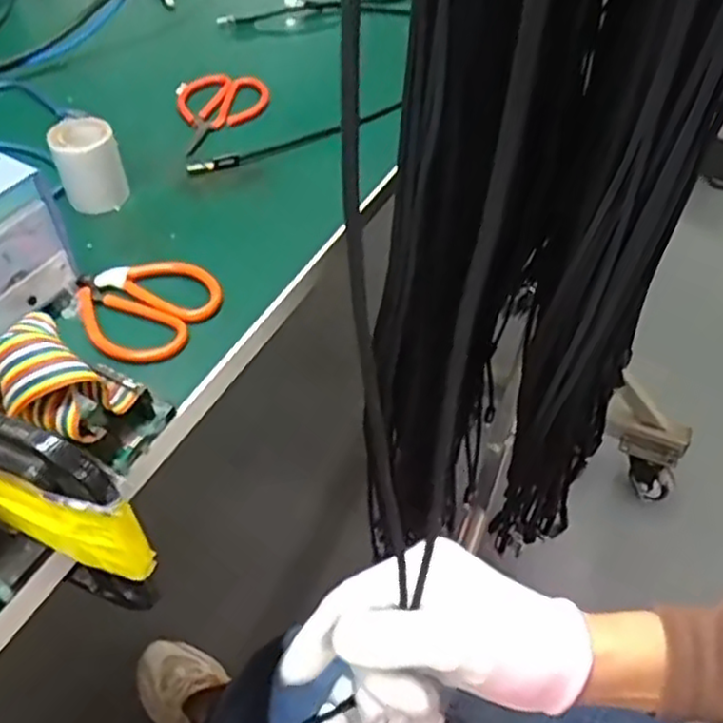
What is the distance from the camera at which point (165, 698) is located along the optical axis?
3.056 feet

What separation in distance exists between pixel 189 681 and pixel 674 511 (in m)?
0.786

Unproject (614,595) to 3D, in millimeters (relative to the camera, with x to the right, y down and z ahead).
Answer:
(426, 394, 1227)

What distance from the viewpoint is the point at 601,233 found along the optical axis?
1.211ft

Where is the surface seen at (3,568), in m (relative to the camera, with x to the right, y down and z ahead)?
(-0.159, 0.092, 0.323)

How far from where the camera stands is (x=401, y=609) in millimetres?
333

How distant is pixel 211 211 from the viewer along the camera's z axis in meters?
0.544

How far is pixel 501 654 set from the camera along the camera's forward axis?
326 millimetres

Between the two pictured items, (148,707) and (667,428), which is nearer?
(148,707)

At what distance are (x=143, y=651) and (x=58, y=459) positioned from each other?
0.840 m

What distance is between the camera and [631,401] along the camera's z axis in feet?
3.641

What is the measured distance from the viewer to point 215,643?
1.026 m

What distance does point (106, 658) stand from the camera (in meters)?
0.974

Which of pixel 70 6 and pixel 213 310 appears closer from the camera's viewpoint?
pixel 213 310

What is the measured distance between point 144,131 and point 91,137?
107 mm

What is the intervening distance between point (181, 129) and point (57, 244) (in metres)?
0.202

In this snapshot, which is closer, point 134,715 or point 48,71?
point 48,71

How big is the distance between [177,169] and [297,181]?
93 mm

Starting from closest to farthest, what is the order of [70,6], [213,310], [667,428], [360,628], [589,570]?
[360,628] → [213,310] → [70,6] → [667,428] → [589,570]

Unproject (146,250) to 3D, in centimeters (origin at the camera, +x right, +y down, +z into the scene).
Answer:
(-15.7, -8.1, 53.3)

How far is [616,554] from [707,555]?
139 mm

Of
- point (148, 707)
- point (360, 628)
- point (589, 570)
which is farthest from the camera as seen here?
point (589, 570)

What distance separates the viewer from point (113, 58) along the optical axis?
664 mm
